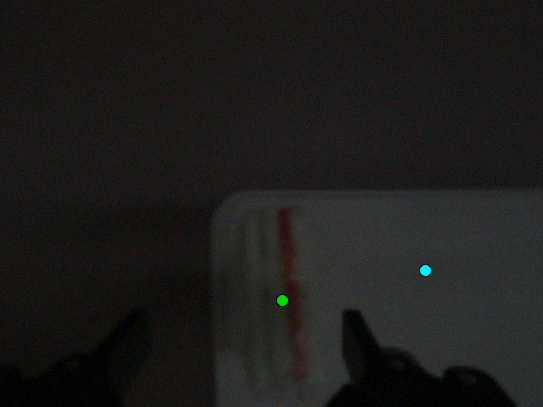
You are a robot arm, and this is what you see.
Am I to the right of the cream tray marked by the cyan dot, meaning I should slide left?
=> no
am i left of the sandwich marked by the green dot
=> yes
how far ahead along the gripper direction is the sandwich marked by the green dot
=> approximately 6.2 cm
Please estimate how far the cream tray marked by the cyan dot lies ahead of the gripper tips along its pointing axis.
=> approximately 14.7 cm
